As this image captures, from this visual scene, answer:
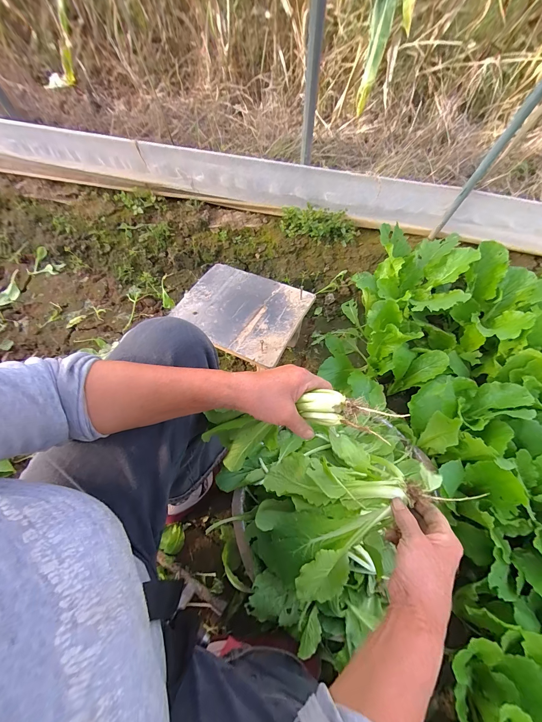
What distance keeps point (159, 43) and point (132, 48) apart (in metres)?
0.42

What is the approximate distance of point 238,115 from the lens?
5.055 feet

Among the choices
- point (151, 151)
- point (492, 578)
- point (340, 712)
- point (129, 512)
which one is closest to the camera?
point (340, 712)

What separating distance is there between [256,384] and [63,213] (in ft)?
3.48

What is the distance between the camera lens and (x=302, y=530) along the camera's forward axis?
0.43 m

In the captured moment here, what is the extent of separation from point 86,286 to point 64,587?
3.192 feet

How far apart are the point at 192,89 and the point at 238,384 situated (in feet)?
7.03

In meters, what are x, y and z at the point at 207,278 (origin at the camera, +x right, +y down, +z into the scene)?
(-0.170, -0.221, 0.763)

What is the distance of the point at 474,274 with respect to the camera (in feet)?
2.29

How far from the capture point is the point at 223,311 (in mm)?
695

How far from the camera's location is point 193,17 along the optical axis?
1387 mm

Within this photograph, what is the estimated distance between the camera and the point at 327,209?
0.85 meters

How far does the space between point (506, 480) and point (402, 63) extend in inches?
72.79

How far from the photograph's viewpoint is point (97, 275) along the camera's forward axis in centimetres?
97.0

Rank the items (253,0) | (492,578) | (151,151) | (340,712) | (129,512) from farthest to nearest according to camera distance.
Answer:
(253,0) > (151,151) > (492,578) > (129,512) > (340,712)

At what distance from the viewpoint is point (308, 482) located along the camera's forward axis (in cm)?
46.7

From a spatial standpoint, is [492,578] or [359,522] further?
[492,578]

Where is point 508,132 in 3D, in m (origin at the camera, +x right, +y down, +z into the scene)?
(0.479, -0.460, 0.574)

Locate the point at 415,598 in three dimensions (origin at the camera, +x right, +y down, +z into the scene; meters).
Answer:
(0.143, 0.235, 0.281)

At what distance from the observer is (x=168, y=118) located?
1.39 m

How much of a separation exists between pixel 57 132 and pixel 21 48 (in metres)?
1.10

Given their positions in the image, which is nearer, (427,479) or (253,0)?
(427,479)

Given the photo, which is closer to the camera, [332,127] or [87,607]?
[87,607]
